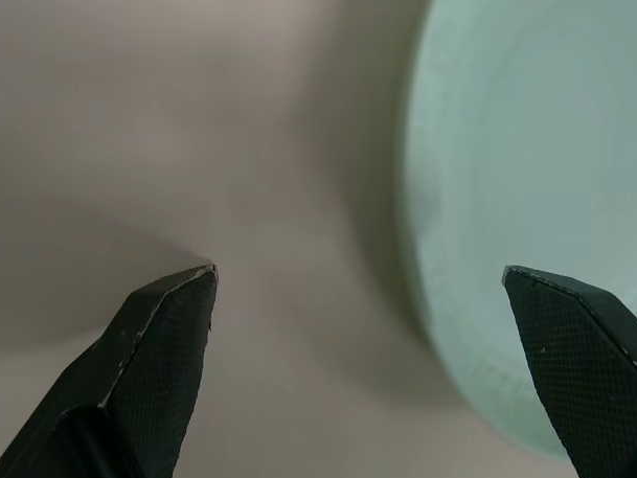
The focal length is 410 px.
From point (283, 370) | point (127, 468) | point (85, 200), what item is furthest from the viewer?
point (283, 370)

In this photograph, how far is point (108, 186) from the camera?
0.289 ft

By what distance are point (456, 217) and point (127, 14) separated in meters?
0.091

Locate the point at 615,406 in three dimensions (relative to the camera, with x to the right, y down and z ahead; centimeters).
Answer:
(4.6, 2.6, 6.2)

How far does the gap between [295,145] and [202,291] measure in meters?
0.041

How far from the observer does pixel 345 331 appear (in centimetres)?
11.3

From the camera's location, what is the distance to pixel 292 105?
0.098 meters

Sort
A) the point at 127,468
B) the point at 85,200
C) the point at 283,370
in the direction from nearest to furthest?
the point at 127,468, the point at 85,200, the point at 283,370

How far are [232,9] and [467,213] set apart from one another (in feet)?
0.255

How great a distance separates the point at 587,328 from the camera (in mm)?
70

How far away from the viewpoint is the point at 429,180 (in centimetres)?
10.6

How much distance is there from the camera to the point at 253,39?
0.093 metres

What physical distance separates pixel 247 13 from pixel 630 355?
3.82 inches

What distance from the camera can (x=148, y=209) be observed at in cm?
9.2

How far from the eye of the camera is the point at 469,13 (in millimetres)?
101

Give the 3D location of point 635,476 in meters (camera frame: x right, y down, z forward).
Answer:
(0.050, 0.037, 0.063)

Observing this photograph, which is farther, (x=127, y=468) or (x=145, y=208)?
(x=145, y=208)

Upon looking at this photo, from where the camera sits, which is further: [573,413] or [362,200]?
[362,200]

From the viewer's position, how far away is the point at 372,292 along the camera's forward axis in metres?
0.114

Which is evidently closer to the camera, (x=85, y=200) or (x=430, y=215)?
(x=85, y=200)

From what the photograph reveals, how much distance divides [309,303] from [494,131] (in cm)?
7.1

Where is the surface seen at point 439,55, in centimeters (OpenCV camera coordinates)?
(2.9, -4.3, 9.8)

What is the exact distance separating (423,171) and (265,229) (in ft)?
0.138
